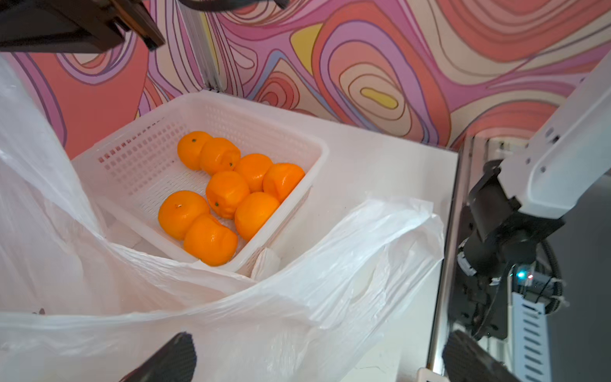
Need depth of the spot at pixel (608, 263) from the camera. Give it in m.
Roughly 0.362 meters.
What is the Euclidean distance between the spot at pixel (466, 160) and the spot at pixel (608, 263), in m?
Close to 0.259 meters.
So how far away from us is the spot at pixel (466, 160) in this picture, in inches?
I'd estimate 20.8 inches.
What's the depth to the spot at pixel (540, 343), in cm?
Maybe 30.4 centimeters.
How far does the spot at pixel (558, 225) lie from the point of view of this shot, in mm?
The depth is 263 millimeters.
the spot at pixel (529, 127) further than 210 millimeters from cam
yep
